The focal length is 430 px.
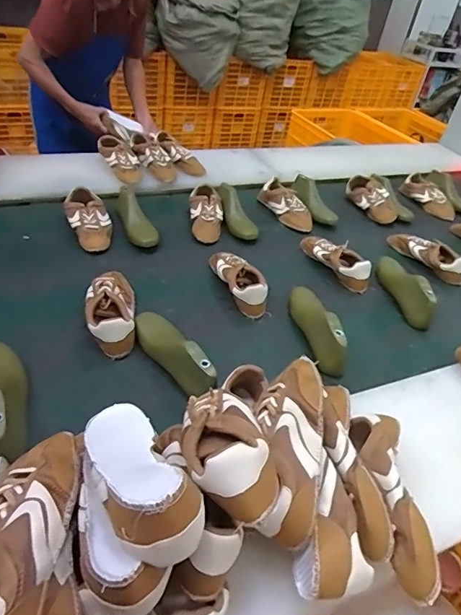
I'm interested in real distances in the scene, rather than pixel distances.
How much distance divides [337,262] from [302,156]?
780mm

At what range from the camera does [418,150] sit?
1775mm

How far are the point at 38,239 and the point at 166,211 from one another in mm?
362

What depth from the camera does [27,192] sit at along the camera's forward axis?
114.7 cm

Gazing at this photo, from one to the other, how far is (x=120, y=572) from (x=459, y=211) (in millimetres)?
1545

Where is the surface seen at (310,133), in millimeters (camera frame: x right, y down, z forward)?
(396, -860, 2110)

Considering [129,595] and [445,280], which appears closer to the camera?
[129,595]

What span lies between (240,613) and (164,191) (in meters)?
1.028

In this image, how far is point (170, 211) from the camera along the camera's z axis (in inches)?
47.48

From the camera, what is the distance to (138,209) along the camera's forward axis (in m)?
1.081

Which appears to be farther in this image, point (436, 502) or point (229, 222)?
point (229, 222)

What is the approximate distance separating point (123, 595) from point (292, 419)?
0.879 ft

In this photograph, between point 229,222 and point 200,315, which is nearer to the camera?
point 200,315

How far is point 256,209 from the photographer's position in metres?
1.297

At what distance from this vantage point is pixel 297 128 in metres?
2.102

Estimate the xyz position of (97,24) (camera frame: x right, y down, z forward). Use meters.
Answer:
(-0.438, -0.928, 1.363)

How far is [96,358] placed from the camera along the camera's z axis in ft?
2.587

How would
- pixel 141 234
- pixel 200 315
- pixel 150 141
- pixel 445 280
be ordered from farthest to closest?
pixel 150 141 > pixel 445 280 > pixel 141 234 > pixel 200 315

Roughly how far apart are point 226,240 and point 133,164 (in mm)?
384

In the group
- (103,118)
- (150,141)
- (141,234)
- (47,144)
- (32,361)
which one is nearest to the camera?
(32,361)

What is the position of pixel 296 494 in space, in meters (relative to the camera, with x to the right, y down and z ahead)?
(0.075, 0.211, 0.502)

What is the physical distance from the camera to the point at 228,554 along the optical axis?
437 mm

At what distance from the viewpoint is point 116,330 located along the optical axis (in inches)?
30.35
